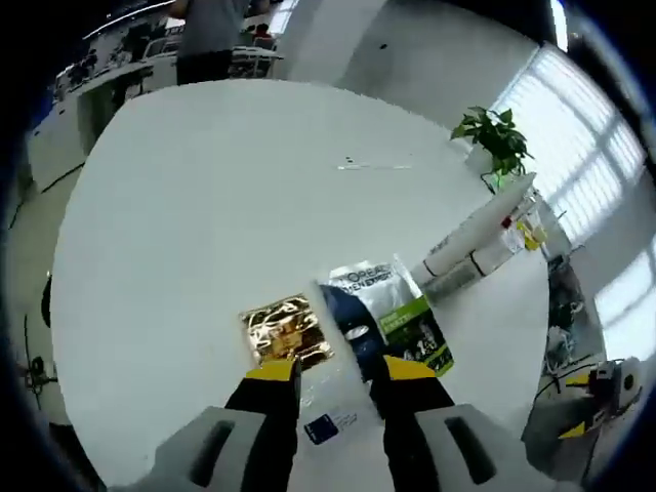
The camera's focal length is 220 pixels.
Prompt: Say the depth of the point at (465,384).
1) 19.7 cm
2) 32.5 cm
Response: 1)

Prompt: Which is nearest the camera out of the point at (289,258) and the point at (390,85)?
1) the point at (390,85)
2) the point at (289,258)
Response: 2)

Prompt: Identify the one closer to the camera: the point at (166,325) or the point at (436,173).
1) the point at (166,325)
2) the point at (436,173)
Response: 1)

Prompt: is the point at (445,194) more distant from the lens than the point at (473,103)
1) Yes
2) No
Response: 2)

Prompt: Next, the distance between the point at (390,85) and the point at (465,384).
1) 597.6 cm
2) 308.4 cm
3) 159.2 cm
4) 82.2 cm
Response: 2)

